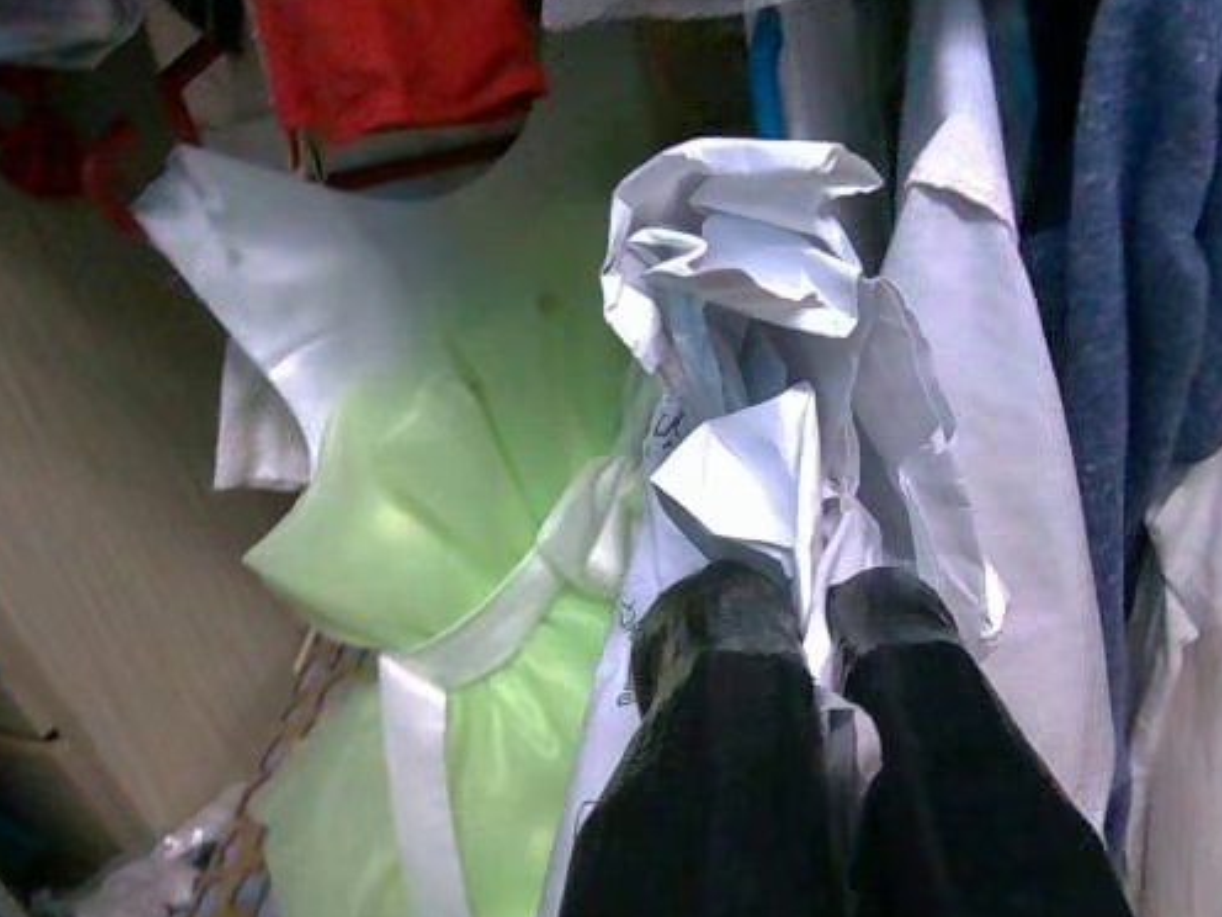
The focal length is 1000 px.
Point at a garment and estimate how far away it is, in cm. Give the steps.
Location: (368, 57)
Opposite edges: (267, 64), (535, 64)
Size in pixels = 535 − 267 = 268 px
Actual size ≈ 6.4 cm
Depth = focal length × actual size / size in pixels = 1000 × 6.4 / 268 = 23.9 cm
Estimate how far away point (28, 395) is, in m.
0.60
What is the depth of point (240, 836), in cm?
74.6
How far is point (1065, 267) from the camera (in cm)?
23.5
